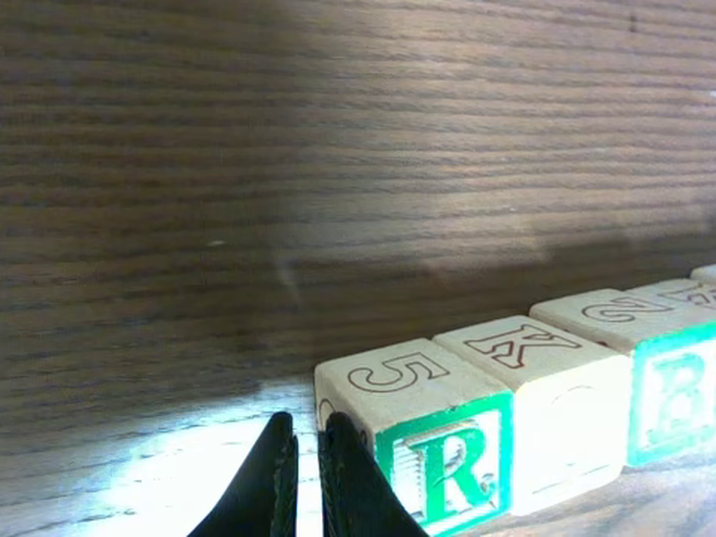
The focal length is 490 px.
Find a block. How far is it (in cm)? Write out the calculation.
Location: (428, 409)
Edges: (356, 354), (509, 500)
Span in pixels = √((509 - 356)² + (500 - 354)²) = 211 px
Physical span ≈ 4.1 cm
Depth = focal length · physical span / span in pixels = 490 · 4.1 / 211 = 9.5 cm
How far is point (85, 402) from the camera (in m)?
0.093
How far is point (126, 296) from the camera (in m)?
0.092
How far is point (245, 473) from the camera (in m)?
0.071
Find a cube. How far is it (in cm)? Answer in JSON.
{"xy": [664, 334], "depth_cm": 10.3}
